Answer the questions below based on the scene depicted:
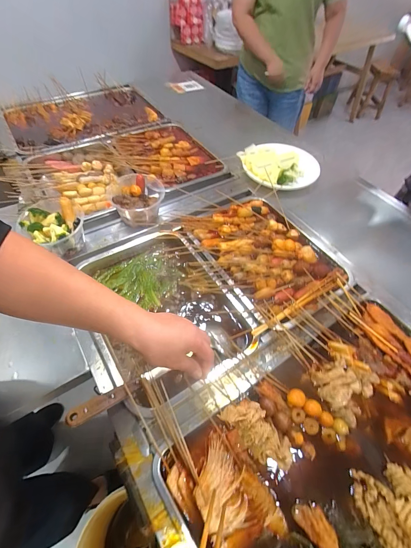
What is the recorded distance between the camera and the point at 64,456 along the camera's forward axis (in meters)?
1.064

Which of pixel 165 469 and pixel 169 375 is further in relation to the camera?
pixel 169 375

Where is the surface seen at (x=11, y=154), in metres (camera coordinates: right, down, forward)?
(-0.653, -0.402, 0.914)

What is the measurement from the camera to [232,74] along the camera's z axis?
2.007 meters

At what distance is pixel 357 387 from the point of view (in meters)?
0.517

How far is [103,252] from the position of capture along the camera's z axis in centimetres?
67.3

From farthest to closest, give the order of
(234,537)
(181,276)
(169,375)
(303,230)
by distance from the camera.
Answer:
(303,230), (181,276), (169,375), (234,537)

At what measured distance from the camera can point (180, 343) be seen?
0.377 m

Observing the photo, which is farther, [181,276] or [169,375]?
[181,276]

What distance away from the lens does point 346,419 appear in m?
0.483

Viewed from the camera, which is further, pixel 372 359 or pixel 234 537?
pixel 372 359

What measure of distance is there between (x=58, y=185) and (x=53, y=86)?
71.1cm

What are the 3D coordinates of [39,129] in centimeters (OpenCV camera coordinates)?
(-63.5, -55.3, 104.0)

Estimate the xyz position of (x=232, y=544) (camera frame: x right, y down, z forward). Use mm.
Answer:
(38, 387, 389)

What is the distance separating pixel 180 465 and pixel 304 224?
65.8 cm

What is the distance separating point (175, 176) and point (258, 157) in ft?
0.963

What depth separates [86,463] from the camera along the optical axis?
3.496 ft

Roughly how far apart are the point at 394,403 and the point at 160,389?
0.438m

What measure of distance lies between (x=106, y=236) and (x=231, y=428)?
1.789 ft

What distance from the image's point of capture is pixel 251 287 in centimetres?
63.2

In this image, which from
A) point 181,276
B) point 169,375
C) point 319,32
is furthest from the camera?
point 319,32

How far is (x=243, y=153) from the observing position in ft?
3.018

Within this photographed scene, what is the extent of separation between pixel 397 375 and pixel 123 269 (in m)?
0.639
